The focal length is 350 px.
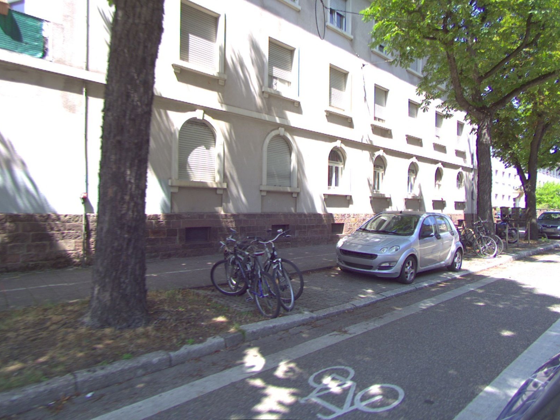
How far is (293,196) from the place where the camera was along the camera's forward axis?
469 inches

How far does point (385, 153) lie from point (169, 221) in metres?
10.6

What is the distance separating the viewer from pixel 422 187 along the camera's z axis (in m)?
18.3

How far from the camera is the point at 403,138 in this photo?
1689 centimetres

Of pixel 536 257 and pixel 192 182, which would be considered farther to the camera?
pixel 536 257

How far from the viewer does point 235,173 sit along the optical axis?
10.2 metres

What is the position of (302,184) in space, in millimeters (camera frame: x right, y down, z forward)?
(785, -859, 12181)

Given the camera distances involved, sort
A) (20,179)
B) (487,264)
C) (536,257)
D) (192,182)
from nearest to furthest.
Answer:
(20,179) < (192,182) < (487,264) < (536,257)

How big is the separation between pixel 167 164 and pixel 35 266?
11.9ft

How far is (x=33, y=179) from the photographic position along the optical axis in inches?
265

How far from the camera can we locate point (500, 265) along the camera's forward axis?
33.1ft

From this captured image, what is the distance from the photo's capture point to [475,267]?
948 cm

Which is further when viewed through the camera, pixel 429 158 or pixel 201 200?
pixel 429 158

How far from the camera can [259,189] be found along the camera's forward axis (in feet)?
35.5

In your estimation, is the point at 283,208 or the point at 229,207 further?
the point at 283,208

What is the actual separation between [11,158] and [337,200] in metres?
10.3

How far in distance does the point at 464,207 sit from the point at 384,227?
15580mm

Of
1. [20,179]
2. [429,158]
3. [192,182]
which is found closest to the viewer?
[20,179]

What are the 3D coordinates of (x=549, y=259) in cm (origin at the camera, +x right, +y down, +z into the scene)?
(851, 149, 1150)

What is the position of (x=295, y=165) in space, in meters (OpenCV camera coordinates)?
(0.53, -1.47, 11.85)

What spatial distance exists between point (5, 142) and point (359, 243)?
7.35 meters

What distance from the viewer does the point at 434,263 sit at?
8148mm

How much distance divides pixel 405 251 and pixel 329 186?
6525mm
